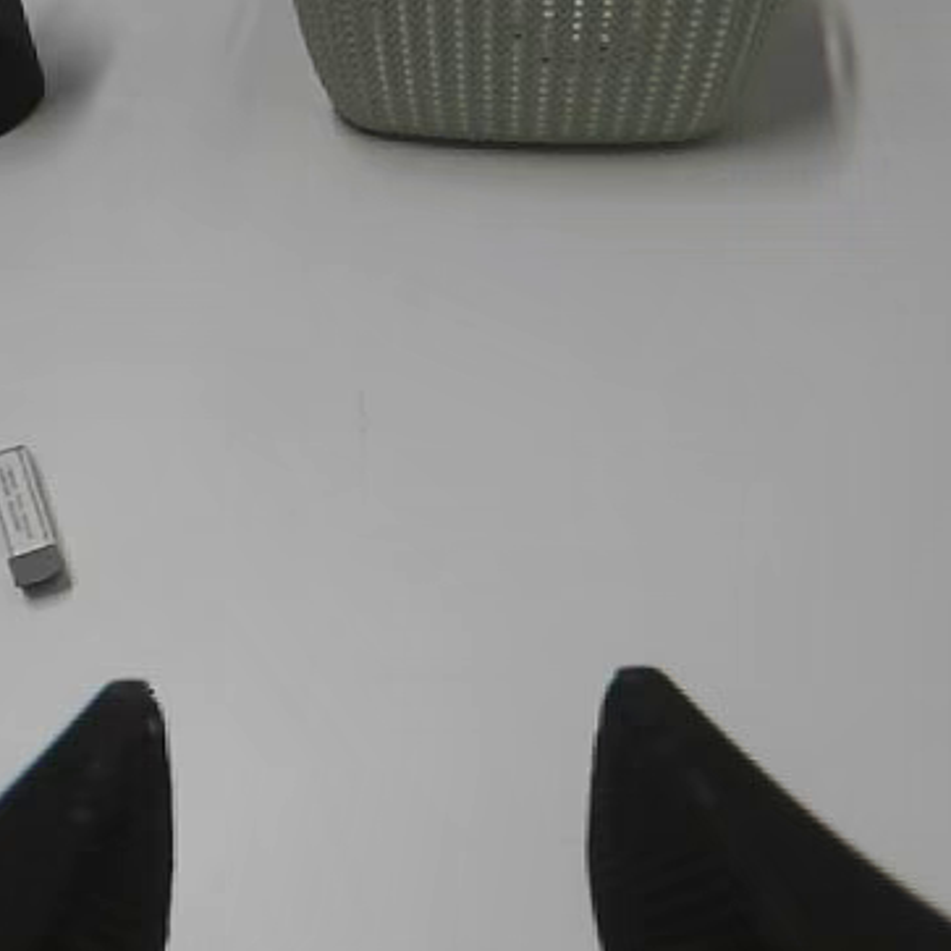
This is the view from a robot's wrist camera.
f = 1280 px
How far must the fingertips go to be at the basket located at (478,35)?
39.5 centimetres
